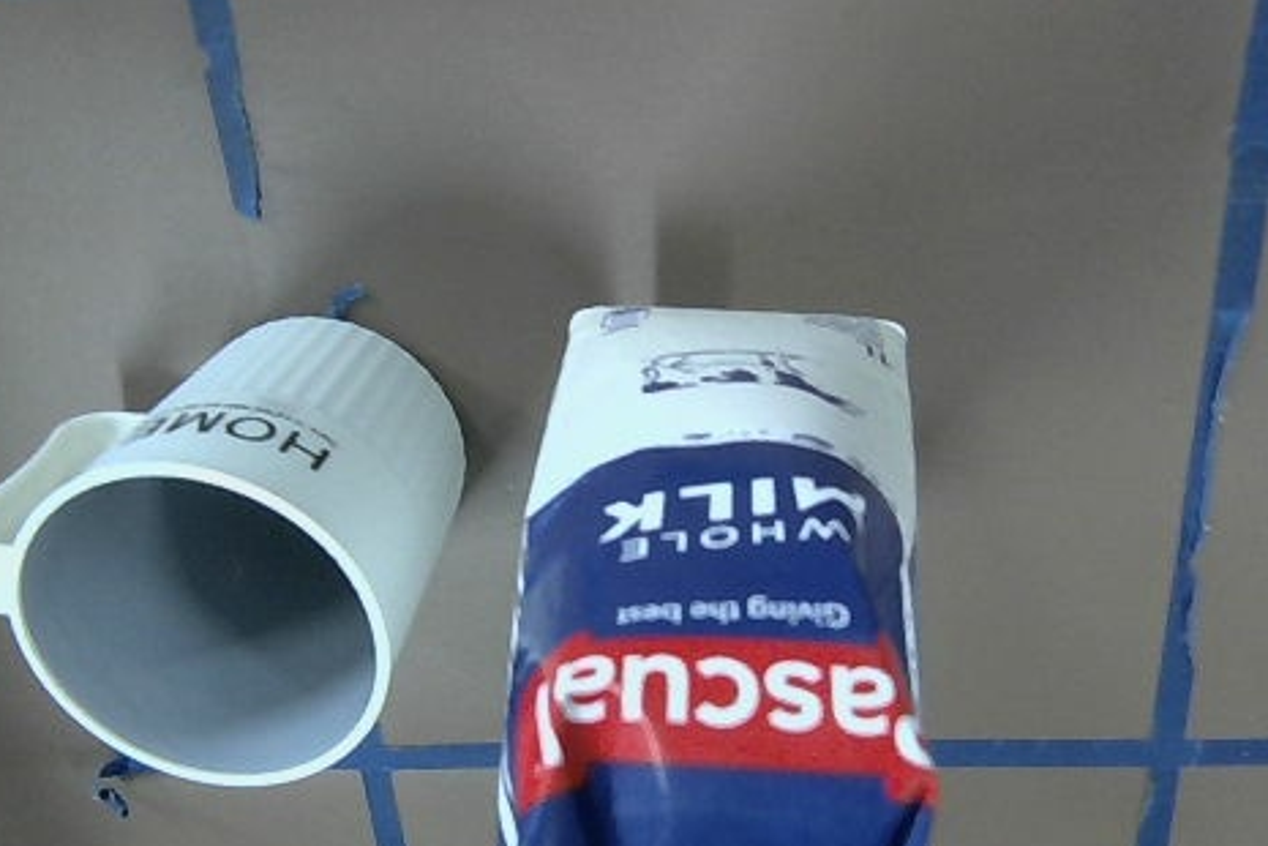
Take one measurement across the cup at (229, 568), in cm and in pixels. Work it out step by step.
Real span ~ 11.9 cm
Opposite edges: (64, 708), (440, 392)
Span in pixels = sqrt((440 - 64)**2 + (708 - 392)**2) = 491 px
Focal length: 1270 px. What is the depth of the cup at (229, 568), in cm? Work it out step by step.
Distance = focal length * real span / span in pixels = 1270 * 11.9 / 491 = 30.8 cm
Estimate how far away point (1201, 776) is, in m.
0.379
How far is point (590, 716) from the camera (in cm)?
13.9
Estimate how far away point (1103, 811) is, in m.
0.389
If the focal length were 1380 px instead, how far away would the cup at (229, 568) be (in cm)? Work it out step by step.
Distance = focal length * real span / span in pixels = 1380 * 11.9 / 491 = 33.4 cm
